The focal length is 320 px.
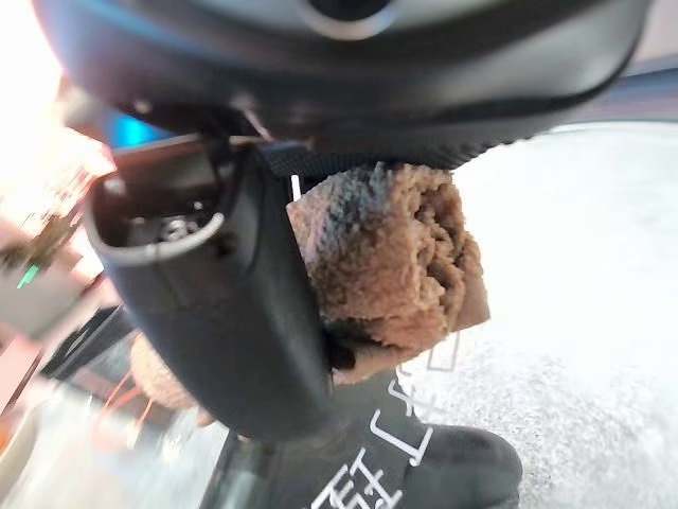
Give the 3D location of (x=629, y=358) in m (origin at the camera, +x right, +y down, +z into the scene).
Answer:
(0.335, 0.109, 0.361)

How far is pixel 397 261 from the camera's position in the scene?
0.071 m

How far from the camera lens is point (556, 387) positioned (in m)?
0.375

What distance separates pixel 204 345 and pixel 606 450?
1.392 ft

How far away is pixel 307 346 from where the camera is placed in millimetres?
75

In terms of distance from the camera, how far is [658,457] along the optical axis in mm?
292

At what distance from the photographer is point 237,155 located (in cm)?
5.6

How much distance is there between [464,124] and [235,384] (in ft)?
0.226

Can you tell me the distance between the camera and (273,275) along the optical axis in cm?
6.2

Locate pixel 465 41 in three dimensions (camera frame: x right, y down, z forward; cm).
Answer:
(1.7, -2.9, 4.3)

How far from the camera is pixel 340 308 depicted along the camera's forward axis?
79 mm

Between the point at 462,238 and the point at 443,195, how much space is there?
12 millimetres

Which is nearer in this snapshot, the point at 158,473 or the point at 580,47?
the point at 580,47

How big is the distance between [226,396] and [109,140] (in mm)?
59

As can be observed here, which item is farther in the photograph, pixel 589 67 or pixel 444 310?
pixel 444 310

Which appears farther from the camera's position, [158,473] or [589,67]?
[158,473]

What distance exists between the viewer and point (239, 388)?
0.073 m

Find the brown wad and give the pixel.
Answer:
[392,256]
